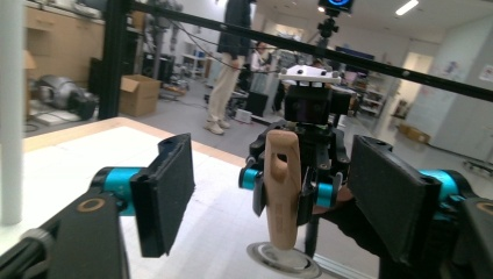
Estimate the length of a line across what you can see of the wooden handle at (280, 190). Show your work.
Actual size: about 1.9 cm
Endpoints: (266, 190), (300, 190)
Apparent size = 300 - 266 = 34 px
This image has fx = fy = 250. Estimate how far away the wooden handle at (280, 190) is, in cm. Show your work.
Depth = focal length * actual size / apparent size = 250 * 1.9 / 34 = 14.0 cm
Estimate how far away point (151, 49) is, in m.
3.390
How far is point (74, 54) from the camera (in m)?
2.700
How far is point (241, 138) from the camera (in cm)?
278.6
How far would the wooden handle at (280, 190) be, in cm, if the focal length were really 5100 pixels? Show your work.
Depth = focal length * actual size / apparent size = 5100 * 1.9 / 34 = 285.0 cm
